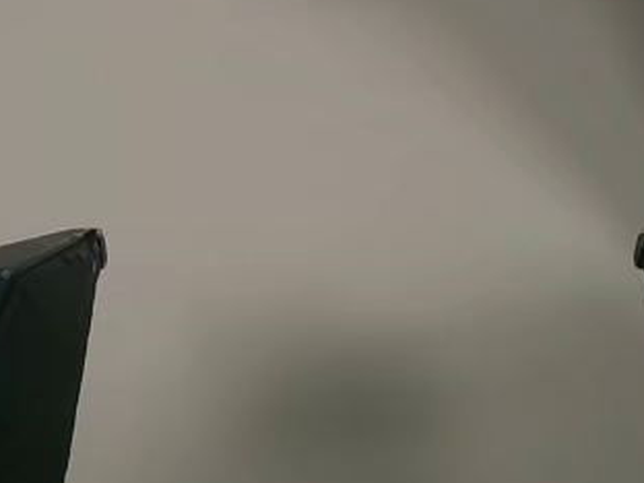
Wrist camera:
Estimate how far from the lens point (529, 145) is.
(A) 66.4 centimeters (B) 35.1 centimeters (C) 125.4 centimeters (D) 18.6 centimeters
D
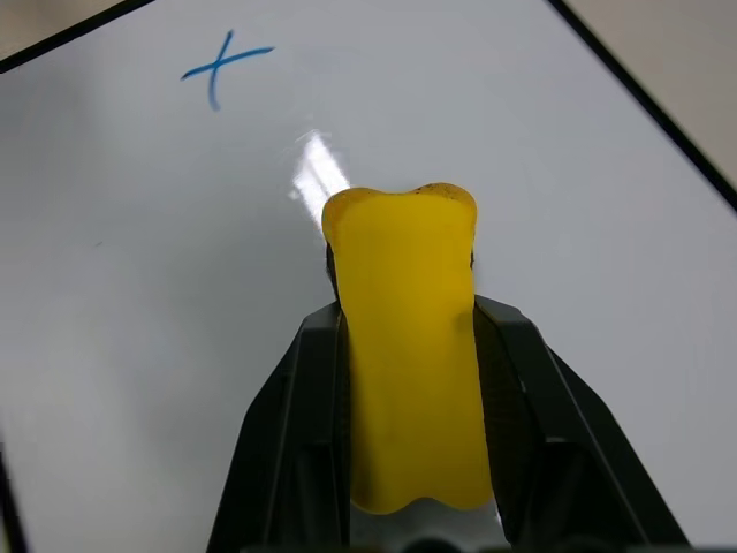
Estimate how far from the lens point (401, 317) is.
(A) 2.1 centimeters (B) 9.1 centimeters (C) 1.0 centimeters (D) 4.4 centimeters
B
